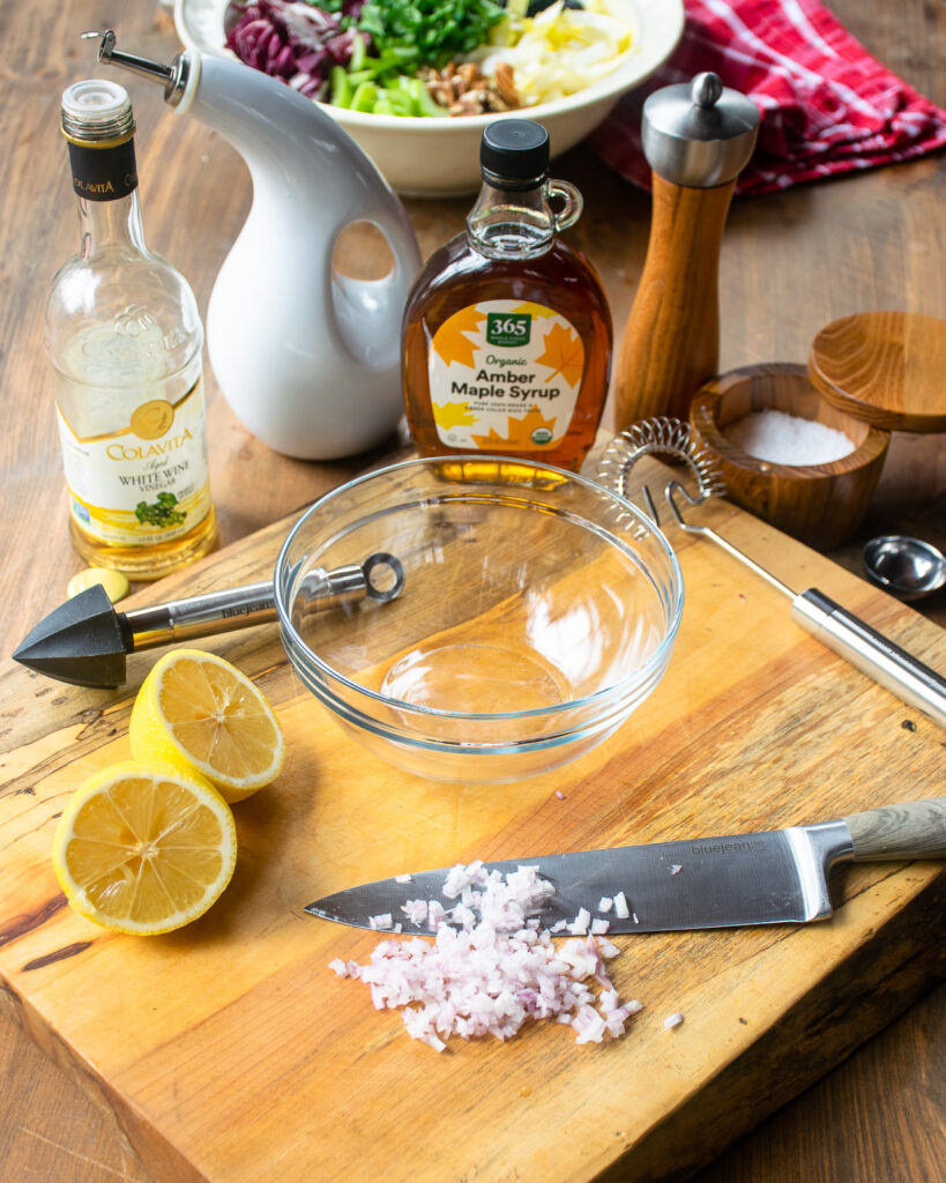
Q1. depth from camera for the white ceramic pitcher
Report lengths in centimeters. Number only.
A1. 84.6

Q2. Please report the distance between the lens and the maple syrup bottle at (x=509, y=318). Report lengths in centimeters. Number only.
A2. 82.8

Q3. In this picture, how far from the camera is the wooden pepper grinder, in centimeters? Number only.
A3. 85.5

Q4. Give me the range from the camera to the glass bottle of golden liquid at (x=125, y=363). Report lengths in centimeters. Number only.
A4. 79.7

Q5. From this vantage point, how far off is the halved lemon at (x=144, y=848), in centimeters? Number only.
A5. 69.4

Q6. From the white ceramic pitcher at (x=288, y=273), how far is the maple syrup bottle at (x=509, y=318), in centimeters? Number only.
A6. 10.2

Q7. Is the clear glass bowl at (x=482, y=612) less than 200 centimetres away from where the picture was taken? Reply YES or NO.
A7. YES

